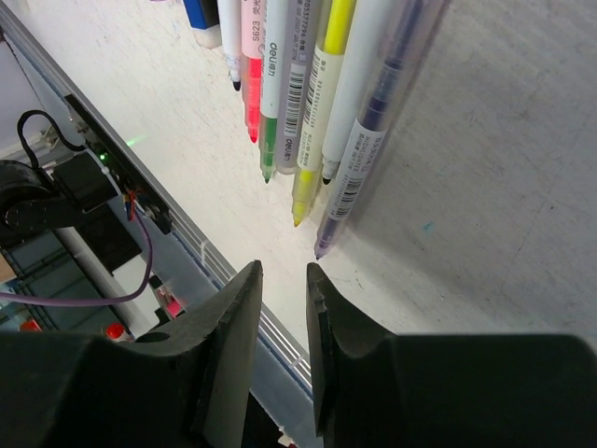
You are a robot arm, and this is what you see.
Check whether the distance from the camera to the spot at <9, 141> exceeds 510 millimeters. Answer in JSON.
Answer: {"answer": true}
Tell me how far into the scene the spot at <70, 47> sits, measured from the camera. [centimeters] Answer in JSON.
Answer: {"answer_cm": 31.7}
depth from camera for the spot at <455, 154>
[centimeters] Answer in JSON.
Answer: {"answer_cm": 9.9}
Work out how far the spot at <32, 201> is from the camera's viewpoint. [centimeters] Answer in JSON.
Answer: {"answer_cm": 36.4}
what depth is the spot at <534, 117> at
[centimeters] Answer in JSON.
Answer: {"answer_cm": 7.9}
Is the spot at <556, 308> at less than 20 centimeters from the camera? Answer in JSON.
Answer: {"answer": true}
